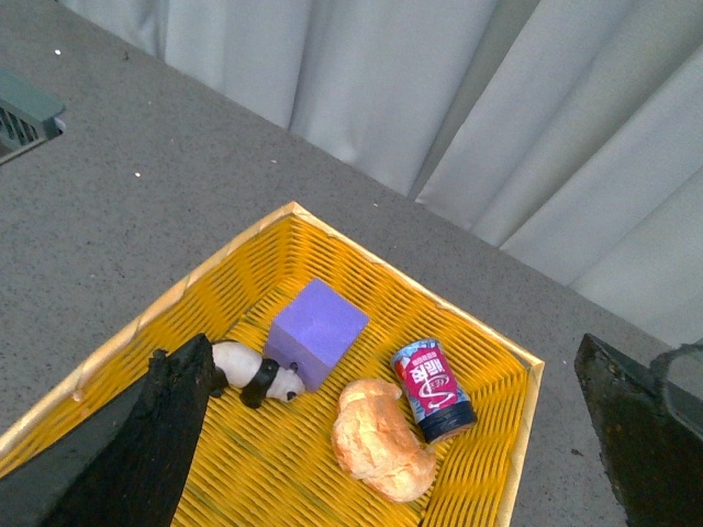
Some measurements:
**Question:** How far must the end effector travel sideways and vertically to aim directly at the basket at x=265, y=469? Answer in a sentence.
**Answer:** Lining up the fingers on the basket at x=265, y=469 means moving them 0.075 metres left and 0.229 metres down.

**Question:** Give the along-axis distance from the fingertip plane to the basket at x=265, y=469. Answer in a sentence.
**Answer:** Ignoring sideways offset, the basket at x=265, y=469 is ahead of the fingertips along the approach axis by 0.132 metres.

